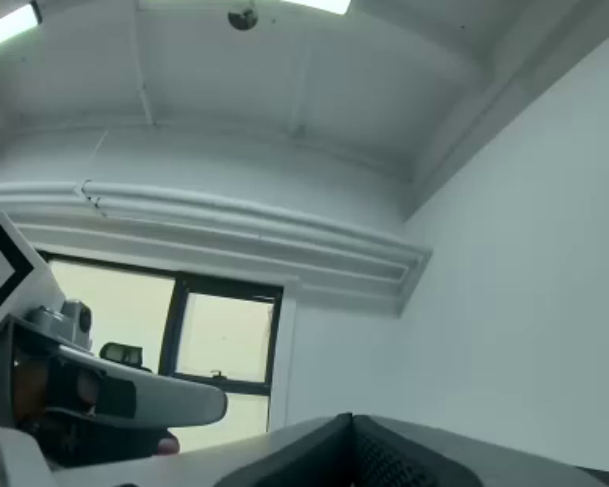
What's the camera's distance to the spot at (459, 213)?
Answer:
Its depth is about 1.50 m.
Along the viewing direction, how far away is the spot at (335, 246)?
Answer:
Estimated at 1.91 m.
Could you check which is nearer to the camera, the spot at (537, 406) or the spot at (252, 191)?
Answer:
The spot at (537, 406).
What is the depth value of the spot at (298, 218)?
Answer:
It's about 1.66 m away.
